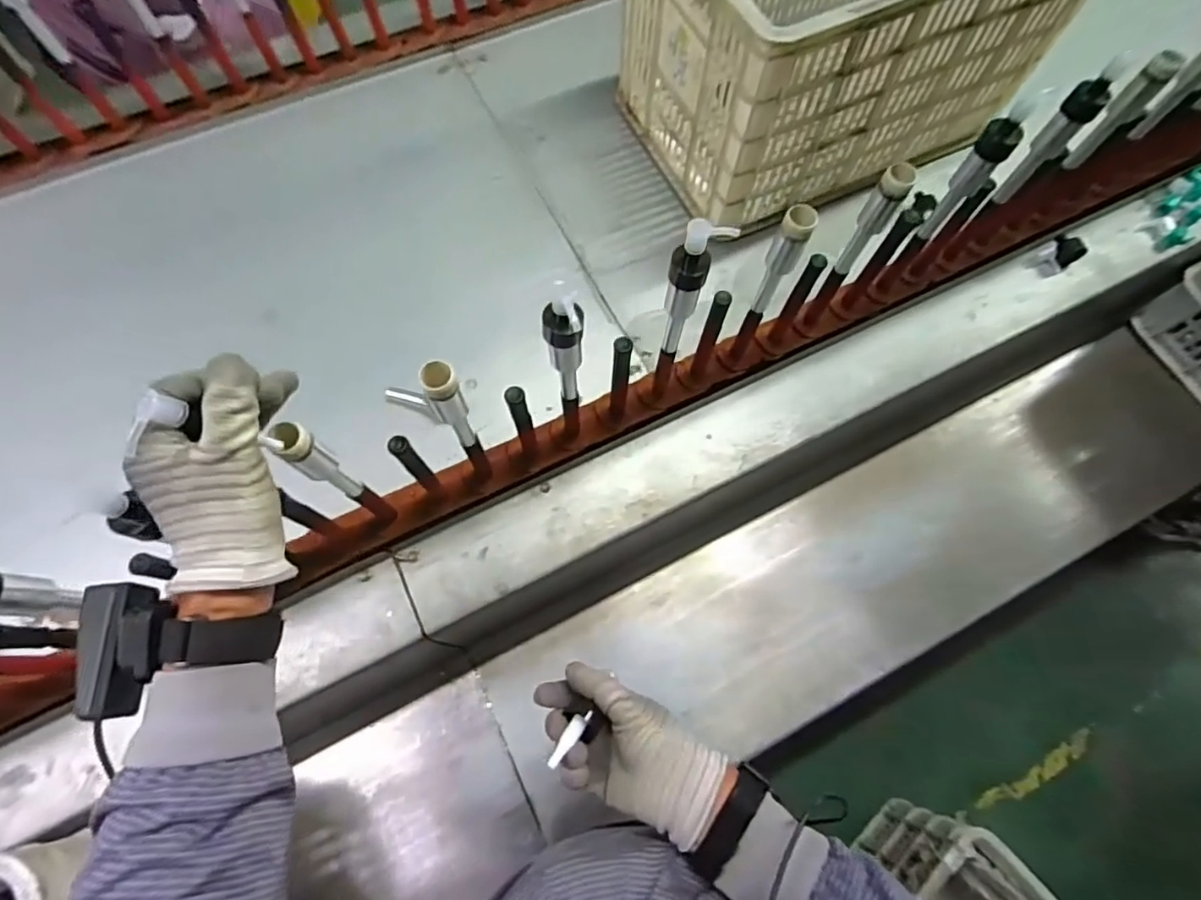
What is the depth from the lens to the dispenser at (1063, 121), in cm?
55.7
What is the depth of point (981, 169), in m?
0.524
